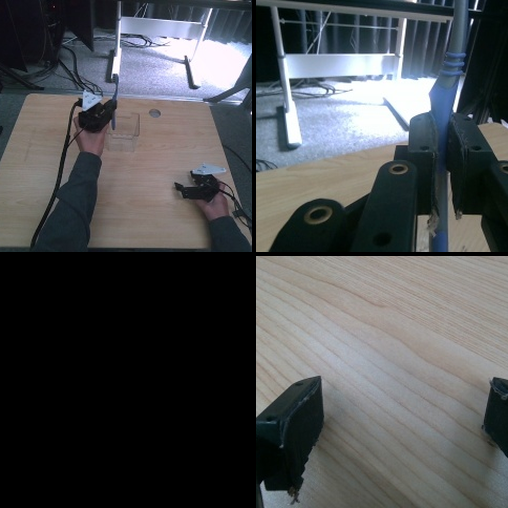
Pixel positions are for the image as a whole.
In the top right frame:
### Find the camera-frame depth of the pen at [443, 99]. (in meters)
Approx. 0.091 meters

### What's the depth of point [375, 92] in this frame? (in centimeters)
Approx. 209.3 centimeters

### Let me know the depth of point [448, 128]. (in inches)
Approx. 3.7 inches

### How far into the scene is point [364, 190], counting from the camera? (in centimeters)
Approx. 35.3 centimeters

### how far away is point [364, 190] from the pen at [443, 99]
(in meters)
Approx. 0.287 meters

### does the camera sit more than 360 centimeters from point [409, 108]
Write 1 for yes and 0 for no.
0

